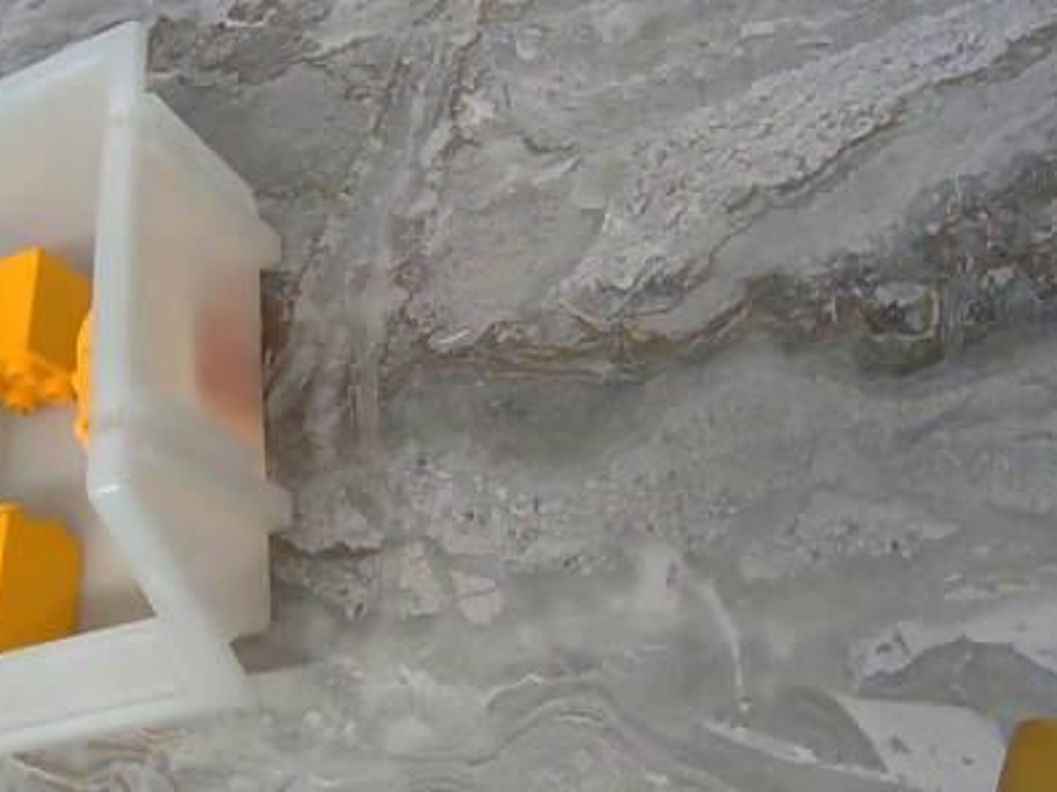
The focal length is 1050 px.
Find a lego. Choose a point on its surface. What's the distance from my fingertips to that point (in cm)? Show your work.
Where the fingertips would meet: at (489, 781), depth ≈ 9.3 cm
Lego: at (25, 306), depth ≈ 32.5 cm
Forward = object depth − fingertip depth = 32.5 − 9.3 = 23.2 cm
Right of the fingertips ≈ -14.2 cm
Down from the fingertips ≈ -6.0 cm
Distance = √(forward² + right² + down²) = √(23.2² + (-14.2)² + (-6.0)²) = 27.9 cm
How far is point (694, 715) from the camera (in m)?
0.235
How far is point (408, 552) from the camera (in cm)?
28.0
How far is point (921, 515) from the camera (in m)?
0.233
